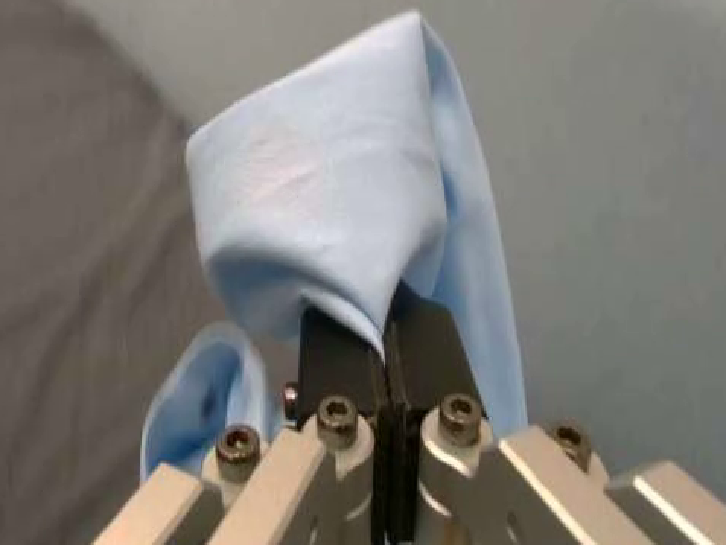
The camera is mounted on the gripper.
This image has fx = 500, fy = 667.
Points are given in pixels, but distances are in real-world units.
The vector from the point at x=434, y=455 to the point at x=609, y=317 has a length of 40.5 centimetres.
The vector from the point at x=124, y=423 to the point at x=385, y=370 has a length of 32.0 centimetres.
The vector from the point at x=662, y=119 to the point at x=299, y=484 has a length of 41.9 centimetres.
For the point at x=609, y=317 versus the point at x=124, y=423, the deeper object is the point at x=609, y=317.
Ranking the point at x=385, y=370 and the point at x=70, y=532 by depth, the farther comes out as the point at x=70, y=532.
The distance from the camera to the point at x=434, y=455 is 9.0 centimetres.
